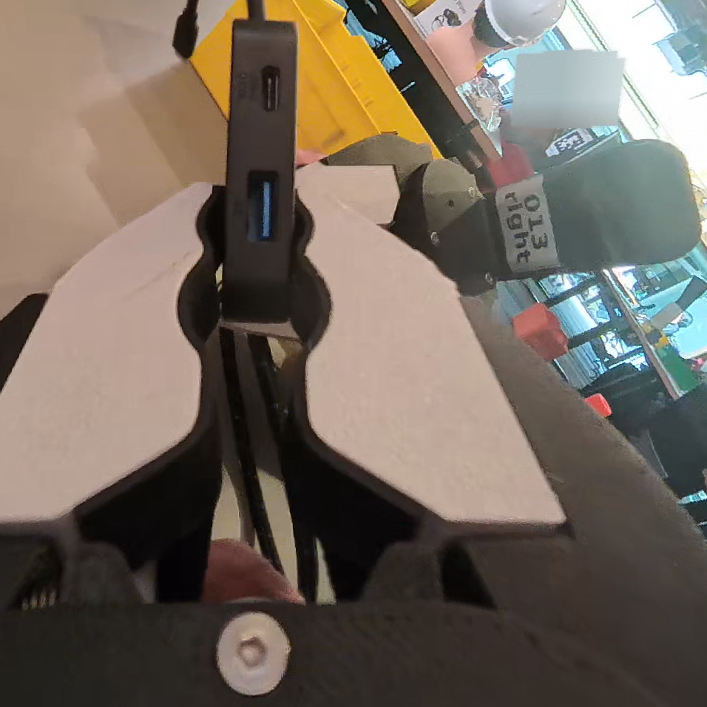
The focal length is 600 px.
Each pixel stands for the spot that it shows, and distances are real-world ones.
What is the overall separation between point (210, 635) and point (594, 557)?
1.52 inches

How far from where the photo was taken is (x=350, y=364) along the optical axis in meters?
0.084

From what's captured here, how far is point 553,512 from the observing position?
7.2 cm

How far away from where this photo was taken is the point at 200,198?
0.366ft

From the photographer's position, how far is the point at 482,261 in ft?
0.934

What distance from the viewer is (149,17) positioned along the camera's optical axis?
424 millimetres

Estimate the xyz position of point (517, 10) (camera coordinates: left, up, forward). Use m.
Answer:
(-0.436, 0.937, 1.556)

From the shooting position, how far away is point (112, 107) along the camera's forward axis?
33.0 cm

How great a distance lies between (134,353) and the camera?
80 millimetres

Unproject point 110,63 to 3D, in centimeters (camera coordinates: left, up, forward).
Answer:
(16.2, 19.3, 34.7)

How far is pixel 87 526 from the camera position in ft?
0.209

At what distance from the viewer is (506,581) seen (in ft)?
0.217

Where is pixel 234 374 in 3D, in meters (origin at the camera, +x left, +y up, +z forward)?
(0.067, -0.008, 0.320)
